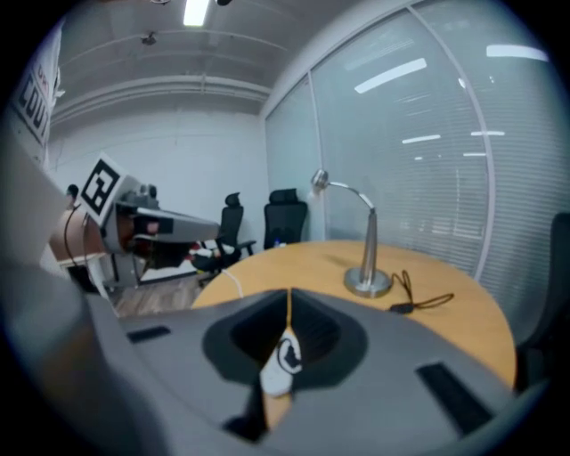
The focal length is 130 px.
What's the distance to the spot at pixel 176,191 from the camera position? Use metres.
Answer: 1.5
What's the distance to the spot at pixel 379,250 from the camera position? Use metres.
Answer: 0.6
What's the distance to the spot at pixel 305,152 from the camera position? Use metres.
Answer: 1.2
